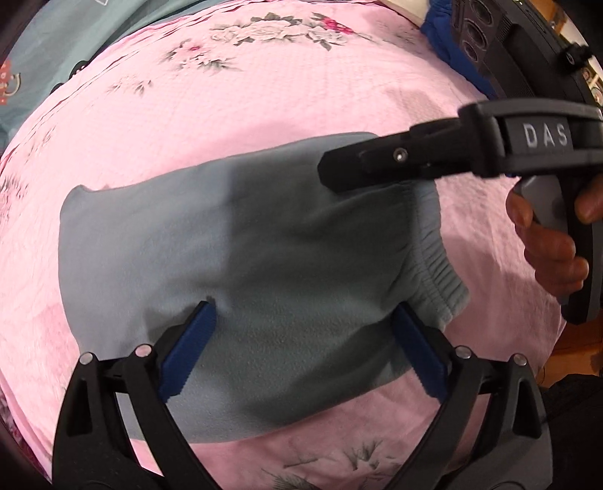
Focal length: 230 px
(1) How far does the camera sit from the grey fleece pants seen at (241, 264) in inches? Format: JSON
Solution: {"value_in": 4.2}
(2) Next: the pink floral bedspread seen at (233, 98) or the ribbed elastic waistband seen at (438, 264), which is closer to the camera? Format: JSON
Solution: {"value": "ribbed elastic waistband"}
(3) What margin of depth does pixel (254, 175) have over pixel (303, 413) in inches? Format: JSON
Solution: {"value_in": 1.1}
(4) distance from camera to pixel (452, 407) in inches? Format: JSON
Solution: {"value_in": 1.5}
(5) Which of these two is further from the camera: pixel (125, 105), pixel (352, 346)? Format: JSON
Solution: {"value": "pixel (125, 105)"}
